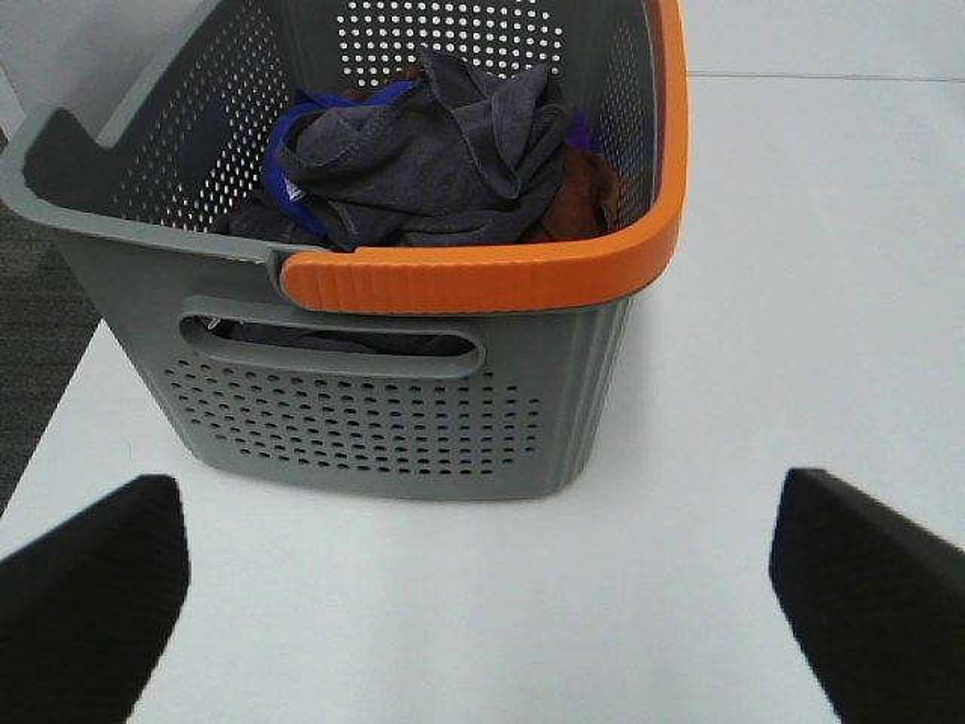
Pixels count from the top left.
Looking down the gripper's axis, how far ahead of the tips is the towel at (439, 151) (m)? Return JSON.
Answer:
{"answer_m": 0.310}
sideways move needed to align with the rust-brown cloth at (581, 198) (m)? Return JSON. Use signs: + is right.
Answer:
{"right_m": 0.066}
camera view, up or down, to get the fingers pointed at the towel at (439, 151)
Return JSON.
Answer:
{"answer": "up"}
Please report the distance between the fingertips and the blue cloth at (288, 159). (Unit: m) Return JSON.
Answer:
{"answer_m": 0.325}
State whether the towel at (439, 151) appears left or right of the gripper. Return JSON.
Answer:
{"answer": "left"}
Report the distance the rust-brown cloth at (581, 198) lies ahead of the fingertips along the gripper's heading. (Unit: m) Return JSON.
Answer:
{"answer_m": 0.347}
